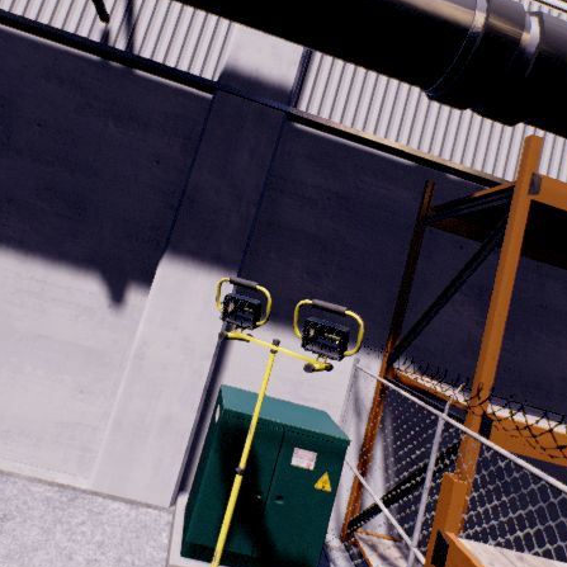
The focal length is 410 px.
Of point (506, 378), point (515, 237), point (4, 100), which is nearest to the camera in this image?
point (515, 237)

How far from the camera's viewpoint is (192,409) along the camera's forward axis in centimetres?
494

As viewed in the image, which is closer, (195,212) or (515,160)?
(195,212)

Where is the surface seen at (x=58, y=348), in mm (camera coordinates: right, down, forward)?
(-2703, 763, 4840)

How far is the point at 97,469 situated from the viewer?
15.6ft

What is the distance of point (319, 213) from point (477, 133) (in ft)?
8.72

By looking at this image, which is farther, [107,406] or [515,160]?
[515,160]

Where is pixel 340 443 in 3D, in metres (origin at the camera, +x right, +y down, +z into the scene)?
(0.54, 1.54, 4.21)

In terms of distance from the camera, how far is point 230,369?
17.1 feet

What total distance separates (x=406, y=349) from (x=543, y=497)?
2.76 metres

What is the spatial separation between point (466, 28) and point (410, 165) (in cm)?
188

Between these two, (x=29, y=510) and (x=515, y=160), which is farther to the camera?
(x=515, y=160)

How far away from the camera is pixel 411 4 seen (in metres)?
3.92

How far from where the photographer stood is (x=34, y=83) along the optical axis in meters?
4.70

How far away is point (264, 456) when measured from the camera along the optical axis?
13.4ft

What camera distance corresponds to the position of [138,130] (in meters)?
4.95

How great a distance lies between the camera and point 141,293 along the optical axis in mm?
5002

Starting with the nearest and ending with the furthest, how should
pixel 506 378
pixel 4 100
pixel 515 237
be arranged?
pixel 515 237
pixel 4 100
pixel 506 378

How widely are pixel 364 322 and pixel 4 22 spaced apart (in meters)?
5.95

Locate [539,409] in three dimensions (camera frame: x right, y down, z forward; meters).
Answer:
(3.42, 1.65, 5.87)

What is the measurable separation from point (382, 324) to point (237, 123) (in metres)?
3.24

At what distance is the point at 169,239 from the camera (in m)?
4.86

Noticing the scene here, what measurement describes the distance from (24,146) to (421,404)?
5284 mm
